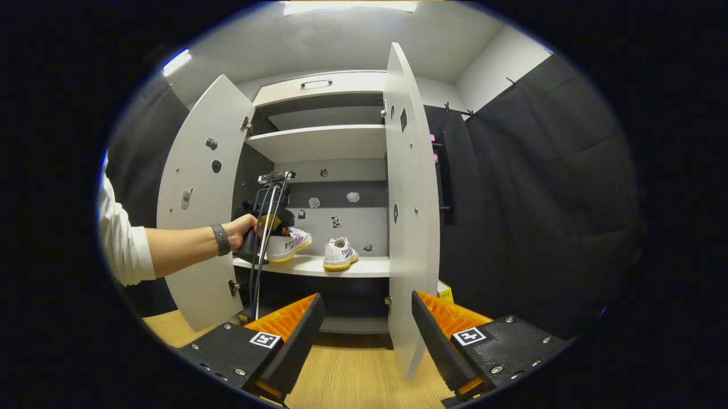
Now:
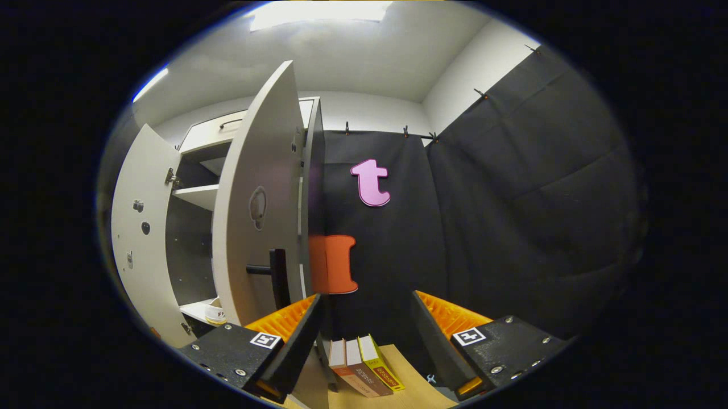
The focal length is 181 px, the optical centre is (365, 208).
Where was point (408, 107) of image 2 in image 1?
[443, 87]
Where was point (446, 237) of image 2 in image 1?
[485, 197]
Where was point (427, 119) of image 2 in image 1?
[461, 99]
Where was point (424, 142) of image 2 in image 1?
[463, 117]
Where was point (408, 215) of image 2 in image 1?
[454, 175]
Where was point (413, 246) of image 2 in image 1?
[459, 202]
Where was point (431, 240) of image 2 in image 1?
[474, 198]
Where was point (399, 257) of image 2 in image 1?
[447, 211]
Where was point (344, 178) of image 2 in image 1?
hidden
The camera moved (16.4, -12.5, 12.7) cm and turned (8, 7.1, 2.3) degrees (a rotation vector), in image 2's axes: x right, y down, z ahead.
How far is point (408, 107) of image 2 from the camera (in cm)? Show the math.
In image 1: (443, 87)
Lens distortion: too large to triangulate
Depth: about 160.9 cm
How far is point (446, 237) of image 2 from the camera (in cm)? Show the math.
In image 1: (485, 197)
Lens distortion: too large to triangulate
Depth: about 78.0 cm
